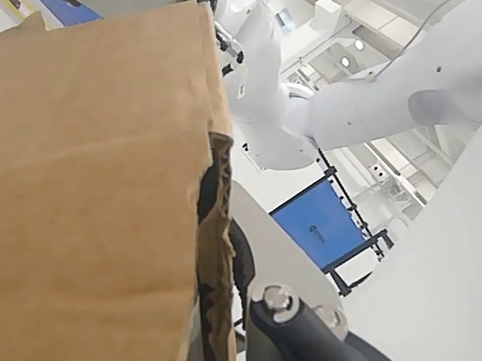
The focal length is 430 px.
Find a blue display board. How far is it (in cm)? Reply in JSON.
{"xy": [312, 218], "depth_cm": 406.0}
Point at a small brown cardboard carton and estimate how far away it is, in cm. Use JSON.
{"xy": [40, 274], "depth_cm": 5.9}
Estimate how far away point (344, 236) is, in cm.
405.1
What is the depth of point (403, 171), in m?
5.45
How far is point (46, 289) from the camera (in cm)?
5.8
